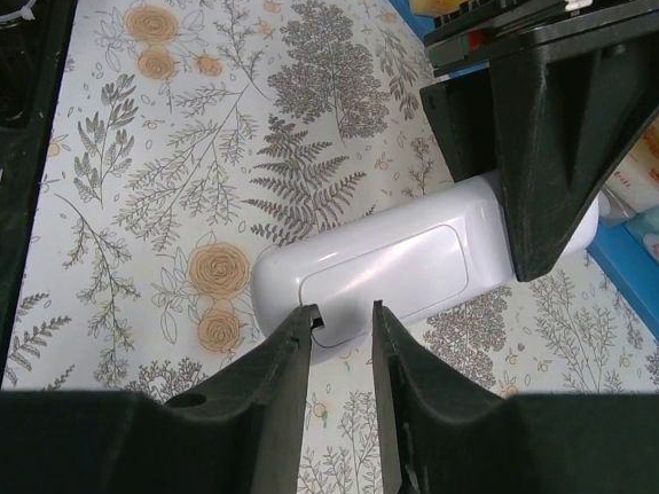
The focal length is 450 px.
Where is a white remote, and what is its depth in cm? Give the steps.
Location: (432, 252)
Opposite edges: (258, 319), (506, 230)
Apparent size = √((506 - 258)² + (319 - 230)²) = 263 px
Real size ≈ 9.5 cm
Distance = focal length × real size / apparent size = 450 × 9.5 / 263 = 16.3 cm
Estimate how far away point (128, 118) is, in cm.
32.2
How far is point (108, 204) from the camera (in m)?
0.29
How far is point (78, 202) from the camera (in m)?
0.29
